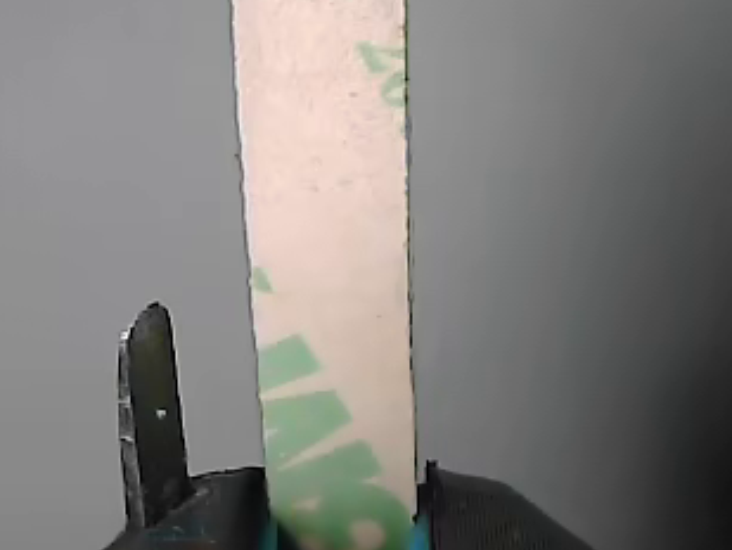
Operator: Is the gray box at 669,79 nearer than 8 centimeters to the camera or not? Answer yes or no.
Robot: No
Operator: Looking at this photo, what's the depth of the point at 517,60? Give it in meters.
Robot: 0.192 meters
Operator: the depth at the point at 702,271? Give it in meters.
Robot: 0.197 meters
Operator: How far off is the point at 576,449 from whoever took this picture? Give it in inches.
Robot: 8.4 inches
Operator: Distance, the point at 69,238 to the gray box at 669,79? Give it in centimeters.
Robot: 8.6 centimeters
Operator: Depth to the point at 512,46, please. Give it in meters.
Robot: 0.191 meters
